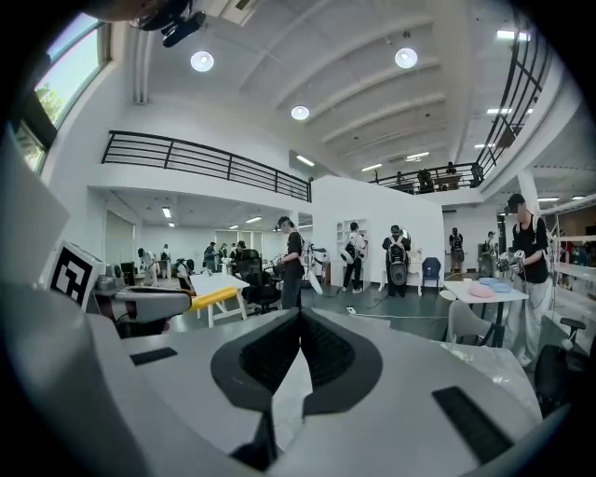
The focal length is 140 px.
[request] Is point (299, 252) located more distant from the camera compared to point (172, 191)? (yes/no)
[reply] no
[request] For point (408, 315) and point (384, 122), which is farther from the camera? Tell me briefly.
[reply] Point (384, 122) is further away.
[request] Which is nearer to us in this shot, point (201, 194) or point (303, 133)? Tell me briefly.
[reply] Point (201, 194) is the nearer one.
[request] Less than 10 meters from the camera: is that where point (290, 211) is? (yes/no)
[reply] yes
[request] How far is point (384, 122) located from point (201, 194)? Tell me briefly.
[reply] Close to 7.02 meters.
